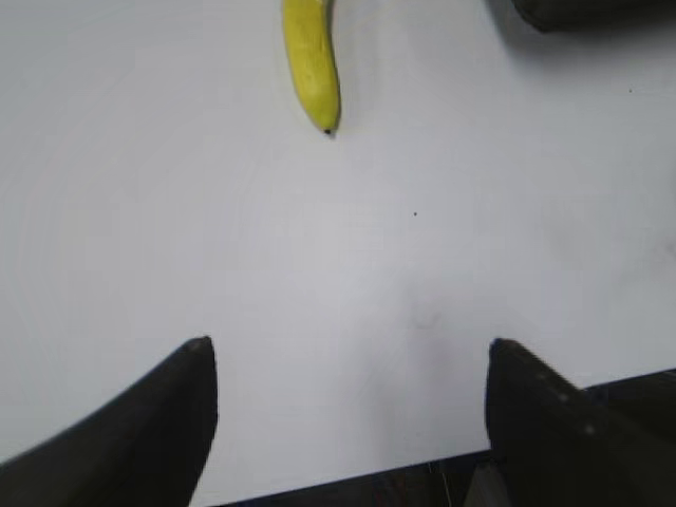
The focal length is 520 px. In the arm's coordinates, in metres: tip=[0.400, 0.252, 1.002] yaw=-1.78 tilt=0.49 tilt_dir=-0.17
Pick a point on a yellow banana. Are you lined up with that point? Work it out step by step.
Yellow banana: at (308, 63)
Going straight down, the gripper lands at: (352, 332)
Offset right in the image ~ -0.030 m
Offset up in the image ~ 0.180 m
Image right, in the arm's axes = (cos(yaw), sin(yaw)) = (cos(-1.78), sin(-1.78)) = (-0.208, -0.978)
Image up, in the arm's axes = (-sin(yaw), cos(yaw)) = (0.978, -0.208)
Move = offset right * image right + offset up * image up = -0.030 * (-0.208, -0.978) + 0.180 * (0.978, -0.208) = (0.182, -0.008) m
Goal = tip + move = (0.400, 0.252) + (0.182, -0.008) = (0.582, 0.244) m
Distance to move = sqrt(0.182**2 + (-0.008)**2) = 0.182 m
Lined up (within 0.02 m)? 0.182 >= 0.02, so no
